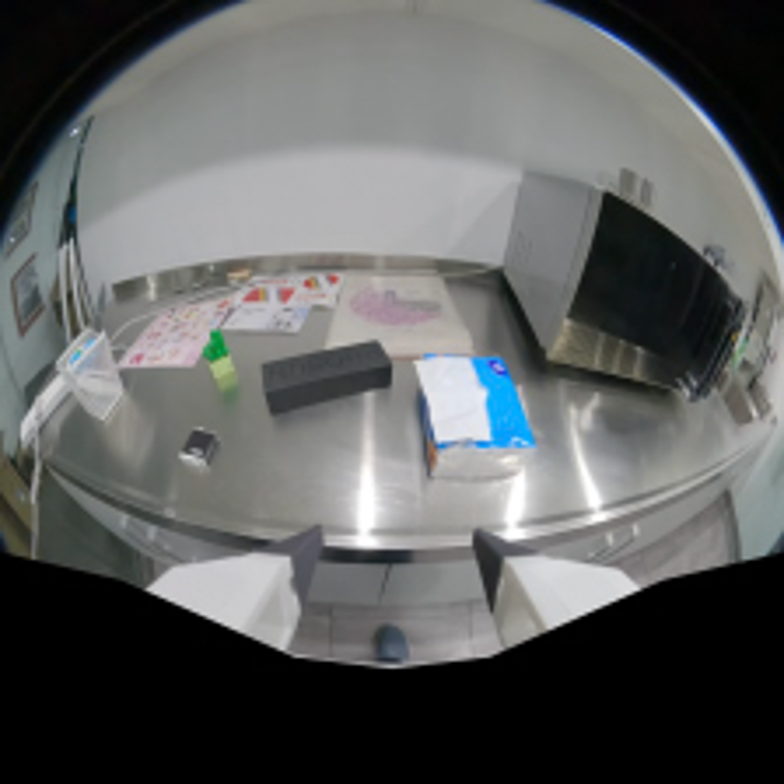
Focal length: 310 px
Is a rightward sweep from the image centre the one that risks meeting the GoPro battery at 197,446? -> no
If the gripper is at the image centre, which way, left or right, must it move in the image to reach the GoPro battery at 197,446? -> left
